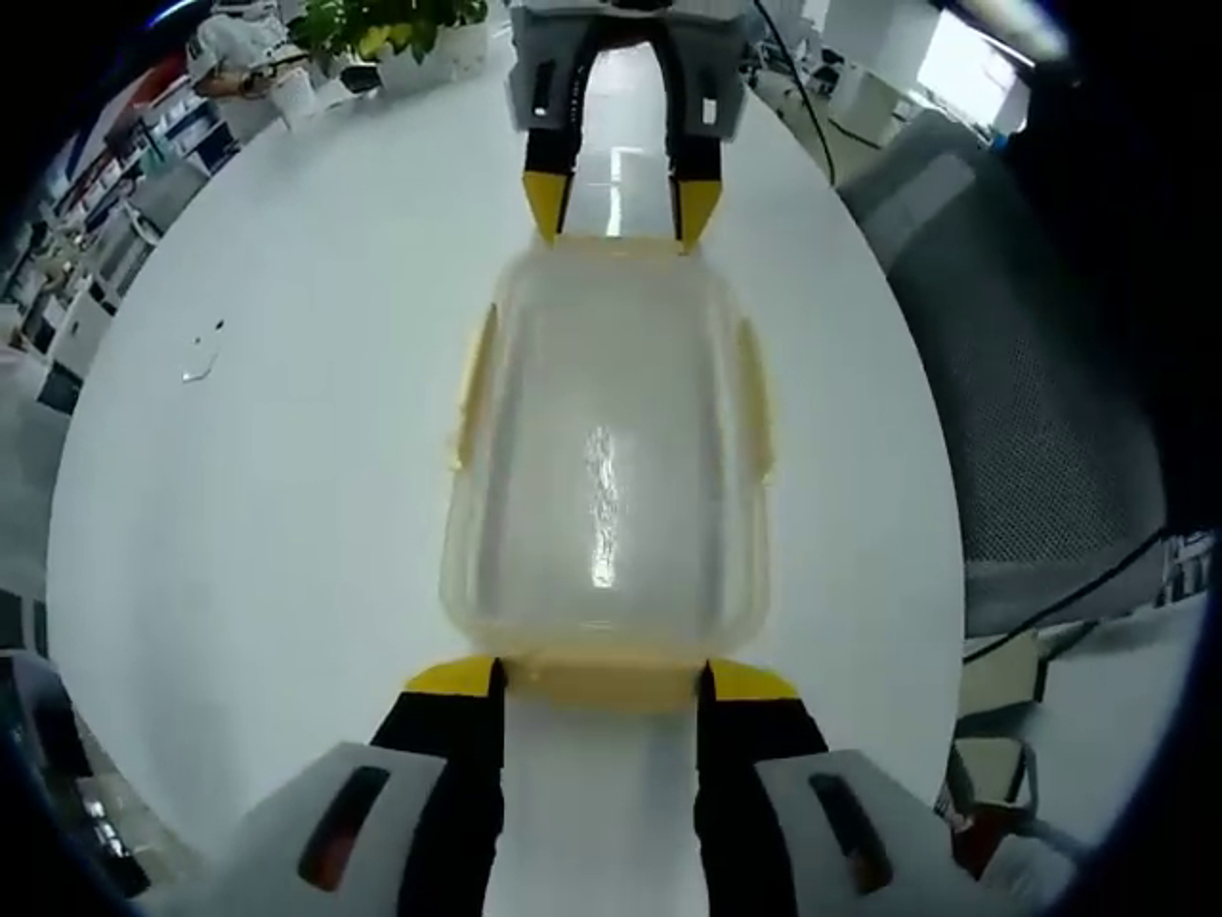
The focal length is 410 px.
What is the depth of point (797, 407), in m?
0.209
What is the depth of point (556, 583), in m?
0.161
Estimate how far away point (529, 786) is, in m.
0.146
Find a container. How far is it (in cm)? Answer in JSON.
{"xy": [608, 524], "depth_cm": 16.8}
